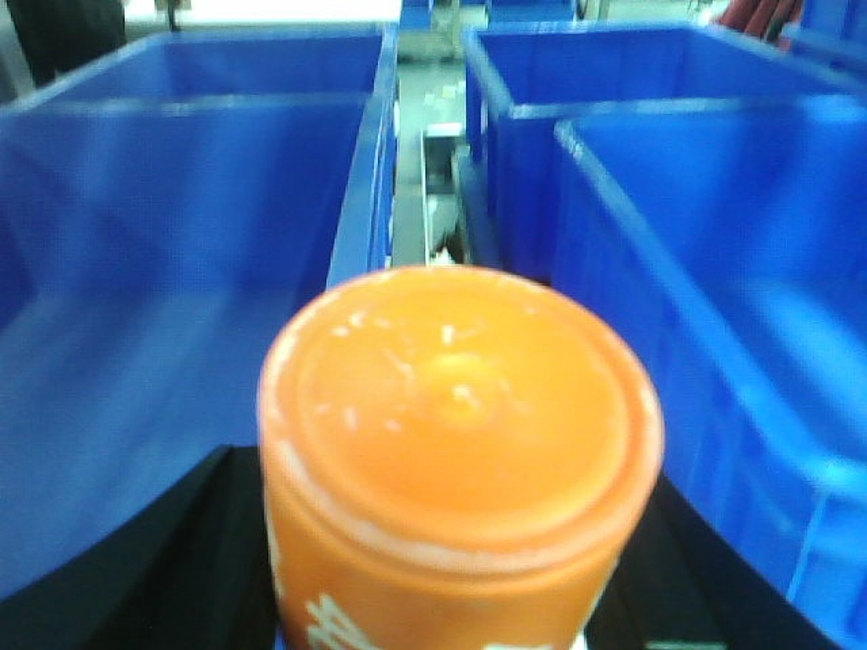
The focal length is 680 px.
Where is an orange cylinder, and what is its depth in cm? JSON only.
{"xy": [459, 434], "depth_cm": 7.9}
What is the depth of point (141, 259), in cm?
58.2
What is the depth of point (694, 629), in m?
0.073
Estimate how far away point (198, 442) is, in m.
0.434
